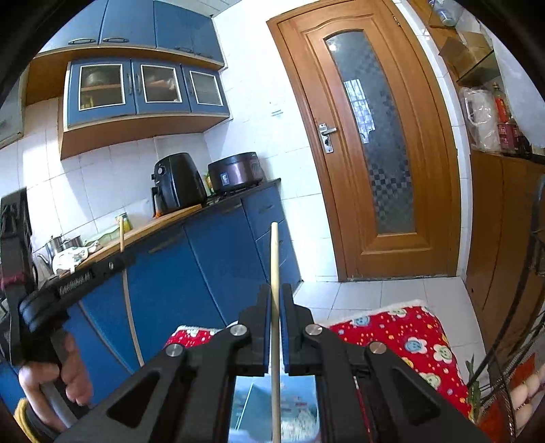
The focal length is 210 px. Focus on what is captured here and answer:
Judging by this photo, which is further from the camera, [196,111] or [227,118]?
[227,118]

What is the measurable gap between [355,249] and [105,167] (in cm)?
157.9

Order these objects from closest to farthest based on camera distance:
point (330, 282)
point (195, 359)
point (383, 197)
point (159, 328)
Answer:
point (195, 359) → point (159, 328) → point (383, 197) → point (330, 282)

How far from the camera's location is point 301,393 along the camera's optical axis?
6.35 inches

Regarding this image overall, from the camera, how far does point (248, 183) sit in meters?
1.144

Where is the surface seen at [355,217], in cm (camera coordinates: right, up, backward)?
(50.2, 11.5, -120.0)

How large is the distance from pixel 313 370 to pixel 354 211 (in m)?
1.234

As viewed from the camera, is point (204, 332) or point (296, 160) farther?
point (296, 160)

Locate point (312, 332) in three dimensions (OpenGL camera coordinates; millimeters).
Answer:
(16, -39, -78)

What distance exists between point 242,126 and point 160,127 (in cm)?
56.1

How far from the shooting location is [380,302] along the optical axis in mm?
1076

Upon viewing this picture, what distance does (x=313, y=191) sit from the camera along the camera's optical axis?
1267mm

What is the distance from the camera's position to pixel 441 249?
0.975 meters

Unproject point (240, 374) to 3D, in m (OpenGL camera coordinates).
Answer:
(-0.013, -0.053, -0.067)

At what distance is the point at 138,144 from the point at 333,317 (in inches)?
61.25

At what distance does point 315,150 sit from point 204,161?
0.835 m

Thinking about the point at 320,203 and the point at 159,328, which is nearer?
the point at 159,328

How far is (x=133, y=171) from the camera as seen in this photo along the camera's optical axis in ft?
3.165

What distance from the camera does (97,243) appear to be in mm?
518

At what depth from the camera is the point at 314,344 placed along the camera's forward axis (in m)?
0.073

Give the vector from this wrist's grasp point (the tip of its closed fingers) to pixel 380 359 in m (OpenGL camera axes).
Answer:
(0.038, -0.008, 0.070)

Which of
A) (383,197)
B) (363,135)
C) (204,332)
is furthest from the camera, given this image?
(383,197)

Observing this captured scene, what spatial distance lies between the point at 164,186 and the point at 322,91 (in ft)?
3.282

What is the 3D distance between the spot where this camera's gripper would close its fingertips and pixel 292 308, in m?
0.035

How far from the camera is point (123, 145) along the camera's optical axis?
893 mm

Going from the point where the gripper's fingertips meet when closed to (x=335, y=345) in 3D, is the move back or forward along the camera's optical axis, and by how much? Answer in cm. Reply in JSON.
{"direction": "back", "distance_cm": 6.0}

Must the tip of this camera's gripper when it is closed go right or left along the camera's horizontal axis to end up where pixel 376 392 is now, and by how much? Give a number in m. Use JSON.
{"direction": "right", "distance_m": 0.032}
